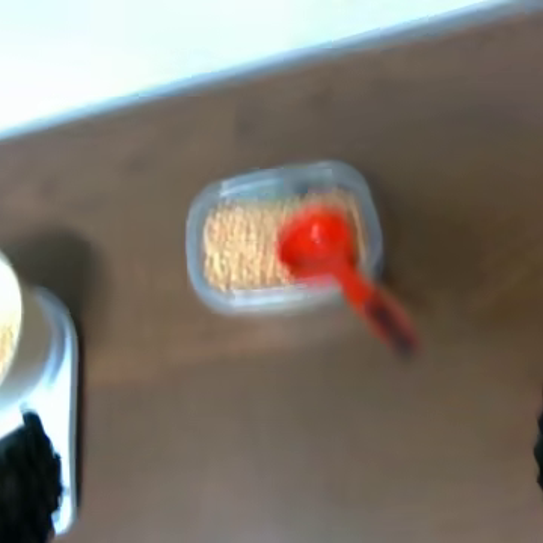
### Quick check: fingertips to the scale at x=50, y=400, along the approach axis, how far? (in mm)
Roughly 271 mm.

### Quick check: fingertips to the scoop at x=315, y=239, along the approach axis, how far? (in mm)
Roughly 322 mm.

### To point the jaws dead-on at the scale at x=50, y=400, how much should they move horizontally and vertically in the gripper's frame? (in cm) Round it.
20 cm to the left and 21 cm down.

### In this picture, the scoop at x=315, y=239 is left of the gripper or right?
Right.

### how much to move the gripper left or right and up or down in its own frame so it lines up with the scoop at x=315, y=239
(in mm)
29 mm to the right and 80 mm down.

